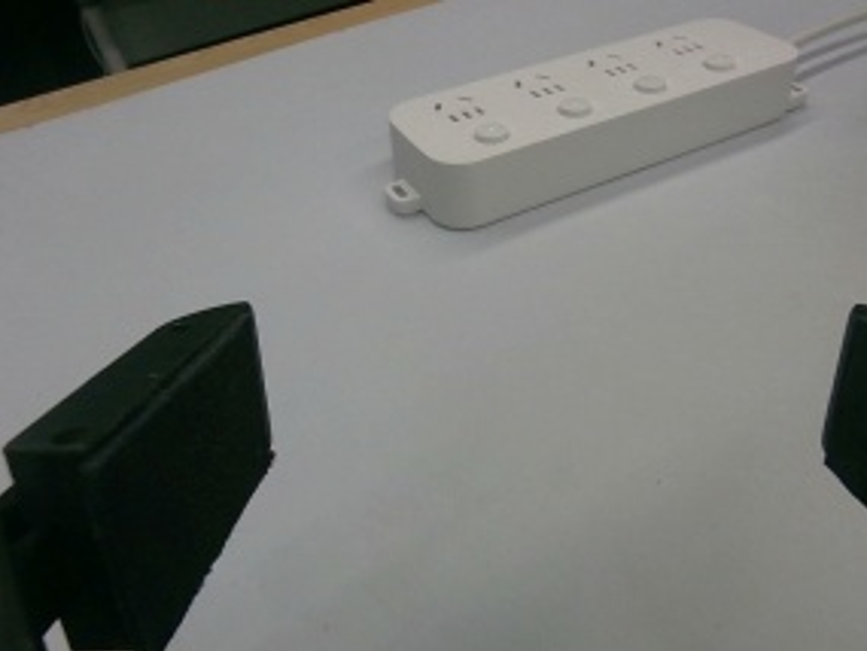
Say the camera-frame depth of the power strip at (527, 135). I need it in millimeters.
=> 277 mm.
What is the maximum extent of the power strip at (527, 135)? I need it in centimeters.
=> Best guess, 20 cm.
